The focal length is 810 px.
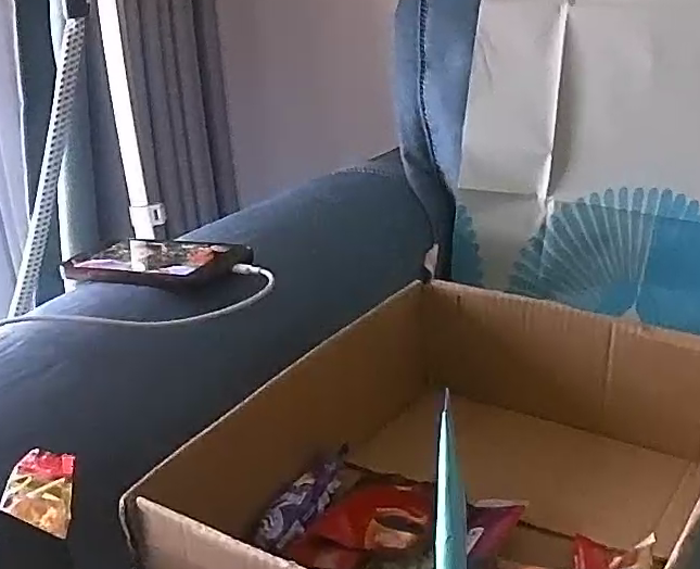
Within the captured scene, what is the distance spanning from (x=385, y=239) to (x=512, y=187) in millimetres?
147

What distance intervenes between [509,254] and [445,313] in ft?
0.680

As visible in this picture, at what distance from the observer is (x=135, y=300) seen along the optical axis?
2.009 ft

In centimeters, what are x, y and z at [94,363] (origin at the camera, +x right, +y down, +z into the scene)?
(-17.5, 4.8, 53.8)

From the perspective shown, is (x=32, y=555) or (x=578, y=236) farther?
(x=578, y=236)

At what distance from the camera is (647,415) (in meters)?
0.594

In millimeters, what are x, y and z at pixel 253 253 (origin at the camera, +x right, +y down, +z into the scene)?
(-84, -28, 708)

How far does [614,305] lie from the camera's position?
0.801m

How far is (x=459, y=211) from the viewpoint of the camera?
0.875 metres

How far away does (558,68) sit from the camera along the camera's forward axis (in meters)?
0.805

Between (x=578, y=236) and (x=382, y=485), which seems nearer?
(x=382, y=485)

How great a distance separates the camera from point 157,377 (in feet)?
1.813

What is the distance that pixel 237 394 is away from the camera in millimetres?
602

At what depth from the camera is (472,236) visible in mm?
872

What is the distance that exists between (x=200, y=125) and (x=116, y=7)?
0.319 m

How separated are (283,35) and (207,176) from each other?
0.821 feet

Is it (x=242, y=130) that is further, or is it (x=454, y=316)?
(x=242, y=130)

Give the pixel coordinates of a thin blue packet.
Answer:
(448, 545)
